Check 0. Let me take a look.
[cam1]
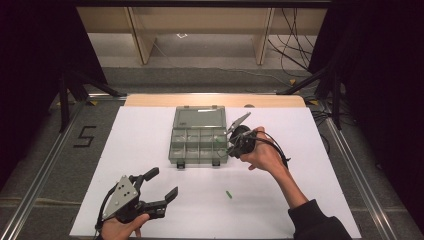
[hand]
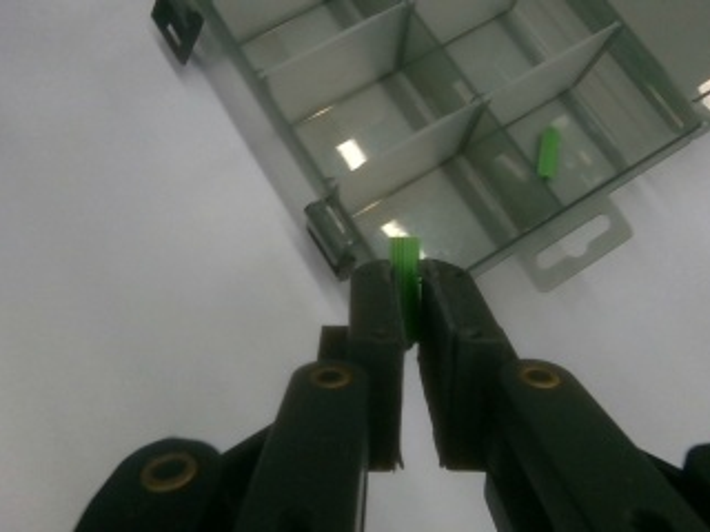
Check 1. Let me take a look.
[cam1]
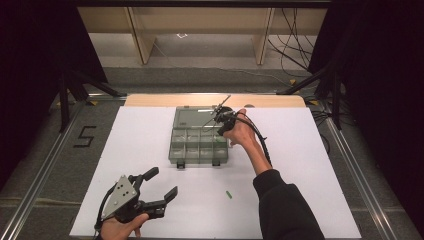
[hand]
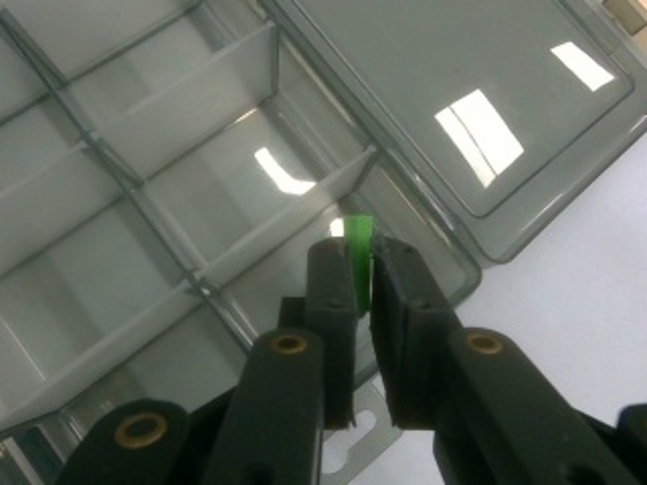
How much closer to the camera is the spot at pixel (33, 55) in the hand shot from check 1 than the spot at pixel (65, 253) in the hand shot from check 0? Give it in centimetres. 5.8 centimeters
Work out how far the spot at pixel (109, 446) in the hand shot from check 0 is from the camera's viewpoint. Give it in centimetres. Approx. 17.9 centimeters
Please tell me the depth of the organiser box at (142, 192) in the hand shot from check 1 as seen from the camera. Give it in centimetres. Approx. 15.5 centimeters
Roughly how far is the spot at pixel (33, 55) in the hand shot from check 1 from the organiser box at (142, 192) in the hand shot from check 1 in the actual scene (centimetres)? Approx. 5.3 centimeters
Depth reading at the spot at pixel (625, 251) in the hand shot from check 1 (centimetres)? Approx. 17.4 centimeters
